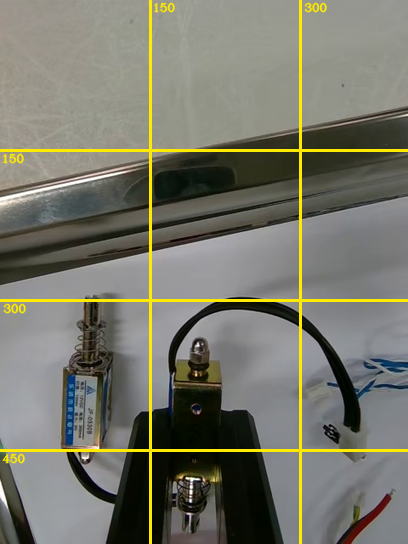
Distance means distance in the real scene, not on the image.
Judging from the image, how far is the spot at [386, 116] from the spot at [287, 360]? Straight-line distance, the spot at [386, 116] to the spot at [287, 360]: 8.4cm.
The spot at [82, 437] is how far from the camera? Seen from the camera, the spot at [82, 437] lies at a depth of 11.2cm.
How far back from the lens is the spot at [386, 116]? The estimated depth of the spot at [386, 116] from the camera is 8.2cm.
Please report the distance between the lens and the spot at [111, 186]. Looking through the camera, the spot at [111, 186] is about 8.5cm away.
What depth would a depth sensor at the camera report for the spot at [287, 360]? The spot at [287, 360] sits 12.3cm from the camera.
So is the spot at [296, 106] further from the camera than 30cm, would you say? No
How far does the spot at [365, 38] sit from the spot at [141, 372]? The distance of the spot at [141, 372] from the spot at [365, 38] is about 13.9cm.
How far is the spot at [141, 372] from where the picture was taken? Relative to the camera, the spot at [141, 372] sits at a depth of 12.3cm.
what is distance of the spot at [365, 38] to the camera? The distance from the camera to the spot at [365, 38] comes out to 11.0cm.
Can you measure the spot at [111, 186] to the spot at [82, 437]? Measured point to point, the spot at [111, 186] and the spot at [82, 437] are 8.4cm apart.
